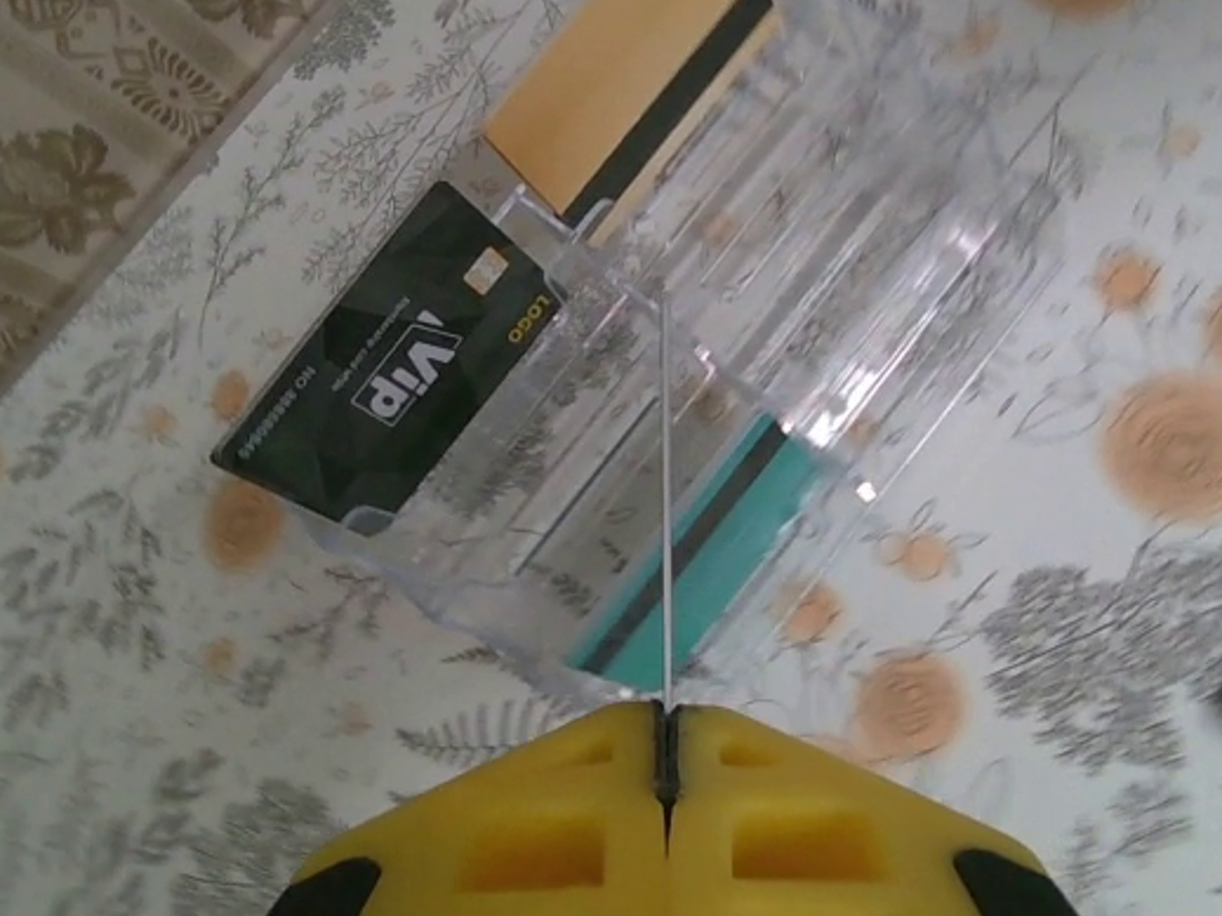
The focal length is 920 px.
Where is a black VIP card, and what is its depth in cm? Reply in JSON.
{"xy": [448, 304], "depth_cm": 23.5}
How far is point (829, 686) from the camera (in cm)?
27.0
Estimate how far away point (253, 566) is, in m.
0.35
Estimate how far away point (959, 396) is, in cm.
28.2
